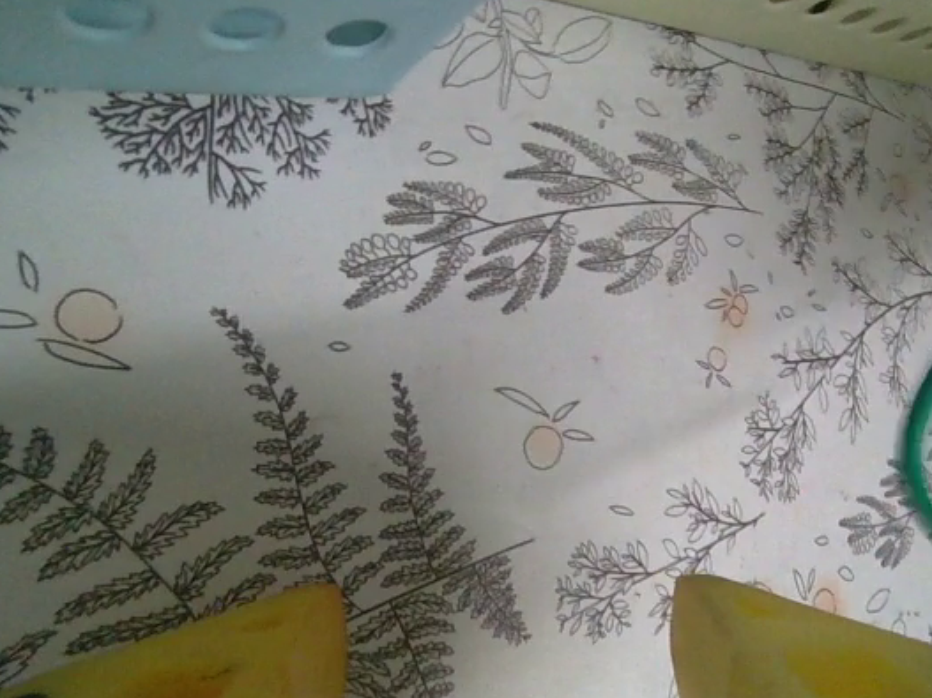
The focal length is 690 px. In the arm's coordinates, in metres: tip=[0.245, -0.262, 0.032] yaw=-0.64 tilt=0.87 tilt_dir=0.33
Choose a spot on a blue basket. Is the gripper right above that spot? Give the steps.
Blue basket: pixel (225, 16)
Where the gripper would land: (446, 603)
Gap right in the picture ≈ -0.044 m
Gap up in the picture ≈ 0.069 m
Picture right, in the arm's axes = (cos(yaw), sin(yaw)) = (cos(-0.64), sin(-0.64)) = (0.802, -0.597)
Picture up, in the arm's axes = (-sin(yaw), cos(yaw)) = (0.597, 0.802)
Move = gap right × picture right + gap up × picture up = -0.044 × (0.802, -0.597) + 0.069 × (0.597, 0.802) = (0.006, 0.082) m
Goal = tip + move = (0.245, -0.262) + (0.006, 0.082) = (0.251, -0.180) m
Length of the move = √(0.006² + 0.082²) = 0.082 m
Lined up (within 0.02 m)? 0.082 ≥ 0.02, so no
